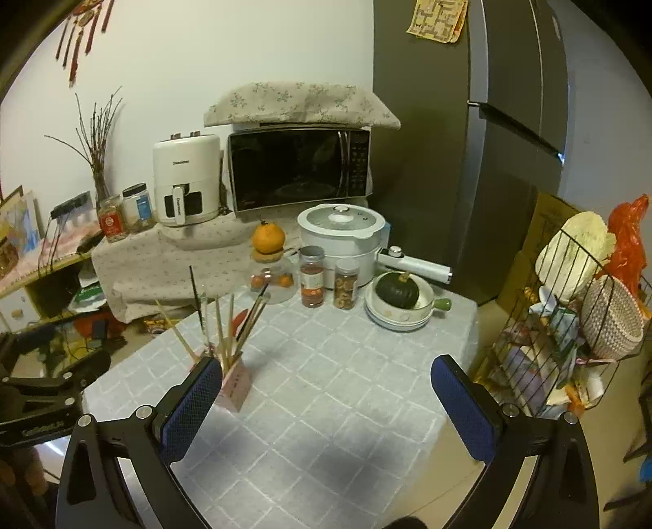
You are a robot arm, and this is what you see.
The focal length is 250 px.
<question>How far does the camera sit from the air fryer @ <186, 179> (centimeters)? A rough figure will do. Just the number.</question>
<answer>63</answer>
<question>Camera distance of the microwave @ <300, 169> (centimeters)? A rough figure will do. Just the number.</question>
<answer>70</answer>
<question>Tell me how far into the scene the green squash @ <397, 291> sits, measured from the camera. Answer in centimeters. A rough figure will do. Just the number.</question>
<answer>54</answer>
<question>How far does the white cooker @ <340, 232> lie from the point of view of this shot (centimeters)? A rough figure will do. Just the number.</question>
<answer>59</answer>
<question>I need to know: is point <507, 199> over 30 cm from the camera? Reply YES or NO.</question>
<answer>YES</answer>
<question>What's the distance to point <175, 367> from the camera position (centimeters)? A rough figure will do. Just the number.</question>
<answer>46</answer>
